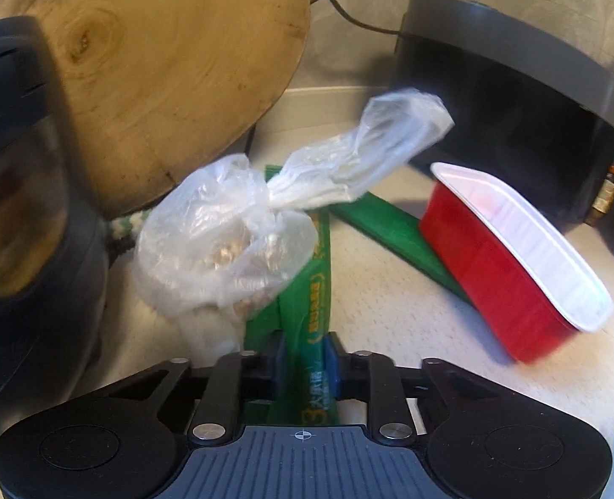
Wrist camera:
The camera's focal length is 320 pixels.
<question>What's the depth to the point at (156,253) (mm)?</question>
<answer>about 153 millimetres</answer>
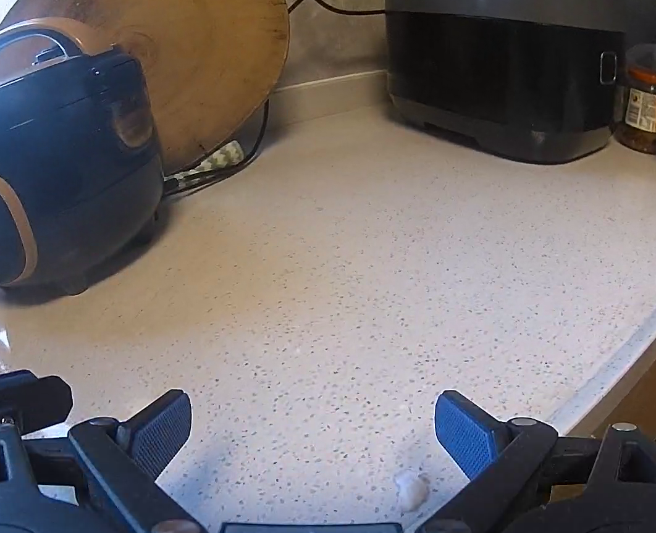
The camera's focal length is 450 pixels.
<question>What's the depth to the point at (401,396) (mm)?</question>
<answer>about 240 millimetres</answer>
